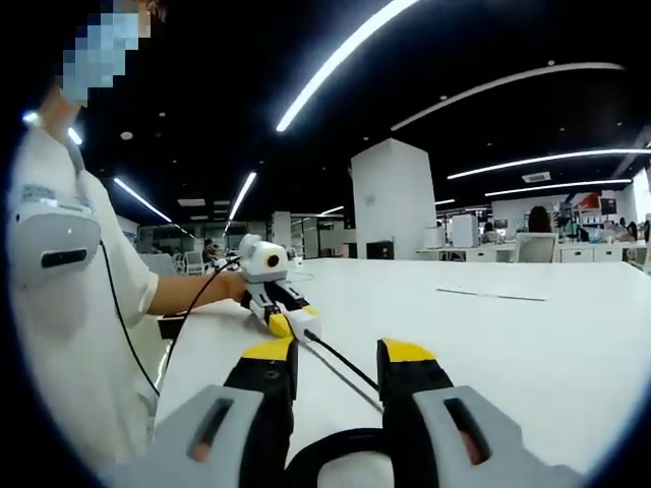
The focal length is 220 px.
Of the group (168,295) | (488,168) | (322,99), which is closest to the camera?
(168,295)

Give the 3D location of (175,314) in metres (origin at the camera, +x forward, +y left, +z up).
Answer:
(0.355, 0.351, -0.146)

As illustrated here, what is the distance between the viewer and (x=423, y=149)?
362.4 centimetres

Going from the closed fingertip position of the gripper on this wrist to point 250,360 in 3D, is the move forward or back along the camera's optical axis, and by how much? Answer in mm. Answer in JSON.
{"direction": "back", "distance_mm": 48}

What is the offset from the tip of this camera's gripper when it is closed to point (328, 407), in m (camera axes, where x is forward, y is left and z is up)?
(0.016, 0.018, -0.078)

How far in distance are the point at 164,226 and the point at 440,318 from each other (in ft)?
22.825

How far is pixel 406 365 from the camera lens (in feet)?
0.267

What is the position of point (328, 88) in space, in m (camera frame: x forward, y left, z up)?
(2.150, 0.105, 1.983)

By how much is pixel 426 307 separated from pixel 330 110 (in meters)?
3.027

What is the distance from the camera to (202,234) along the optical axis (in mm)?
5313

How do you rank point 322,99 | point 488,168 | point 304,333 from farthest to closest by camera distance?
point 488,168, point 322,99, point 304,333

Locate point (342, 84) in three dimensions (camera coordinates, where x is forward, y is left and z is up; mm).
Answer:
(2076, -71, 1991)

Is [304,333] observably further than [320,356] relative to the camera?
Yes

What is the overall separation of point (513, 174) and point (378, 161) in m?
3.785

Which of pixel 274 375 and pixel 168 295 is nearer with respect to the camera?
pixel 274 375

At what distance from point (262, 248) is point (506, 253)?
2458 millimetres

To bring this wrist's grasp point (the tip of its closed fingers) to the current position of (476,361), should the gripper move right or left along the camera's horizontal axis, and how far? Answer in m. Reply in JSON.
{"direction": "right", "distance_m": 0.142}

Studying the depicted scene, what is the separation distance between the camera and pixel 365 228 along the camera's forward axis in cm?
357.0

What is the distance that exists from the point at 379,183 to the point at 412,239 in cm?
103.1

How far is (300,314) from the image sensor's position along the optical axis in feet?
1.005

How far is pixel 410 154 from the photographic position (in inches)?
130.09

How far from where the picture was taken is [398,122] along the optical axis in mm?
2827

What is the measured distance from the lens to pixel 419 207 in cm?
328.8

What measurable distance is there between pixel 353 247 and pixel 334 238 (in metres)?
0.990

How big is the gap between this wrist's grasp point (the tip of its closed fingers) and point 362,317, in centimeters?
26.1

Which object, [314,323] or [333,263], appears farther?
[333,263]

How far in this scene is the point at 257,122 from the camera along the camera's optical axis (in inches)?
105.12
